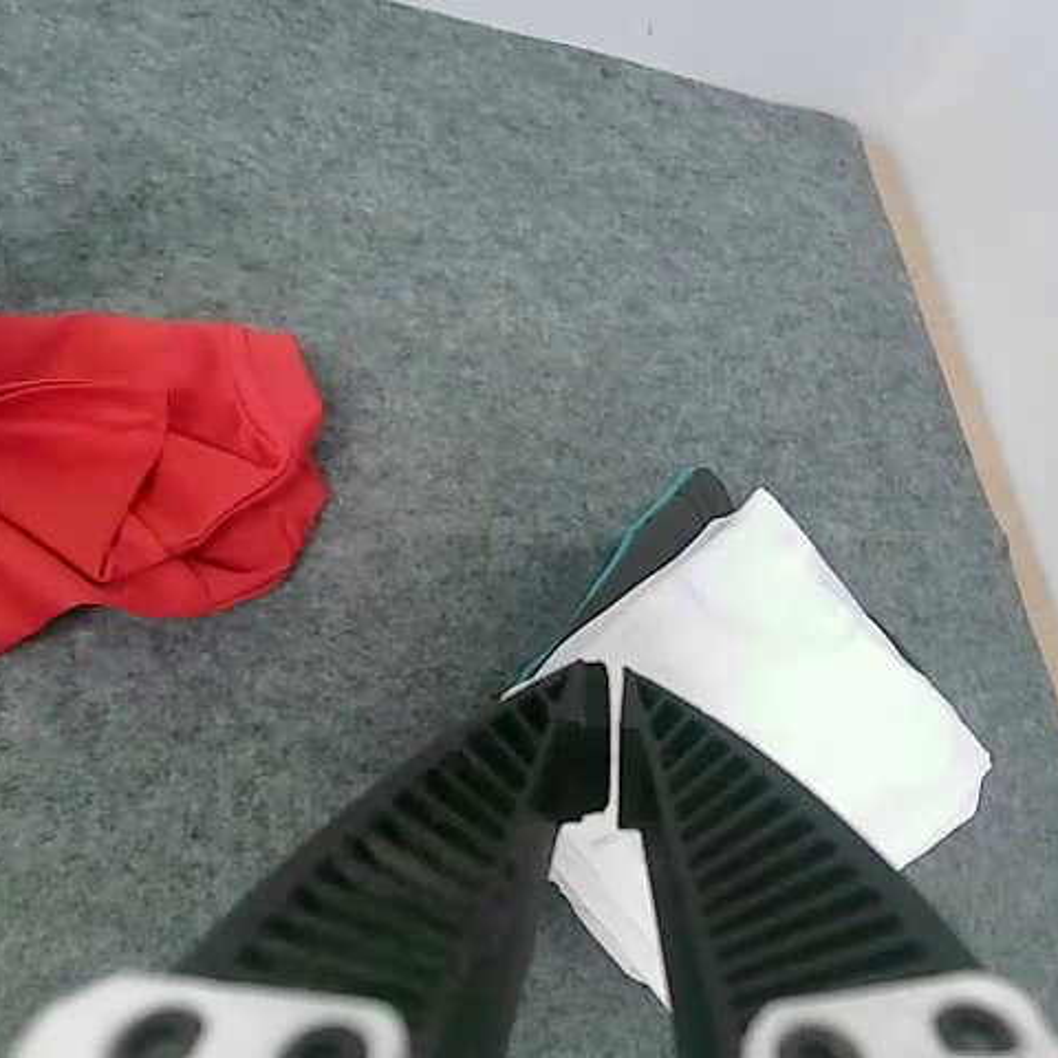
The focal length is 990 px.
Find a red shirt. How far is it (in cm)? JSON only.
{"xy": [128, 461], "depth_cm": 33.7}
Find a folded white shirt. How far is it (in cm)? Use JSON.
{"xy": [799, 684], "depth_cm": 37.8}
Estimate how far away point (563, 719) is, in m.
0.121
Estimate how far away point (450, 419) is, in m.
0.422
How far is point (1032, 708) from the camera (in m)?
0.516
